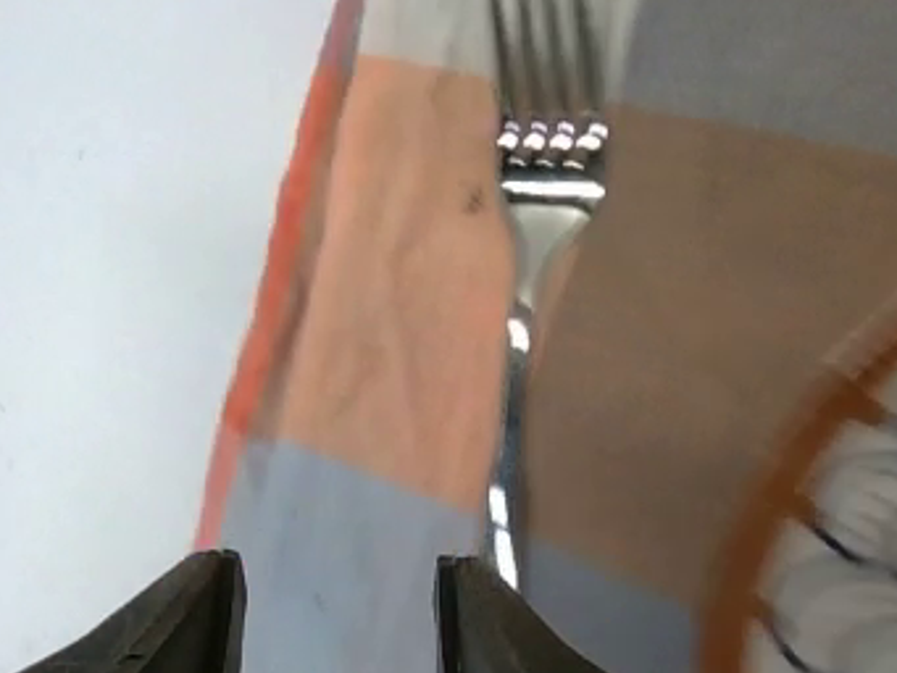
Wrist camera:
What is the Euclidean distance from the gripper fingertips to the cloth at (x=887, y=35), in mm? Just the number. 148
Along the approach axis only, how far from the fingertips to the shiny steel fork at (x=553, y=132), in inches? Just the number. 4.9
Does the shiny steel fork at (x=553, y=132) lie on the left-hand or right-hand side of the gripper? right
